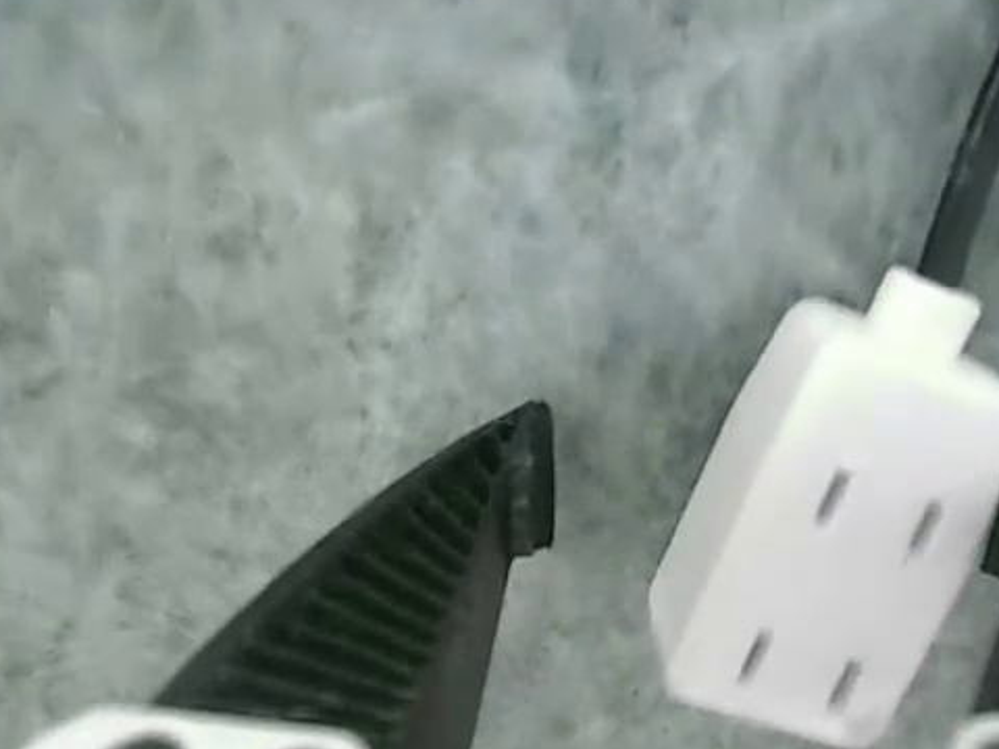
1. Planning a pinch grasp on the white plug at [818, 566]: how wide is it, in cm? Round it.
approx. 3 cm
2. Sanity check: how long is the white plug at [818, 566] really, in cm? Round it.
approx. 6 cm
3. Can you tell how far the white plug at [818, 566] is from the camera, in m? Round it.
approx. 0.11 m
